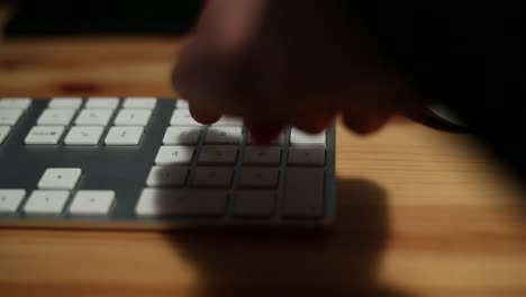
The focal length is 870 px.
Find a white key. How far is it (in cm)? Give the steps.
Position in the image: (181, 203)
Endpoints: (137, 203), (226, 201)
Size in pixels = sqrt((226 - 137)^2 + (203 - 201)^2) = 89 px
Physical size: about 3.5 cm
Depth = focal length * physical size / size in pixels = 870 * 3.5 / 89 = 34.2 cm
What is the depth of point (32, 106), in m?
0.427
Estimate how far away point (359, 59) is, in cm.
27.6
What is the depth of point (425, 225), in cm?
33.7
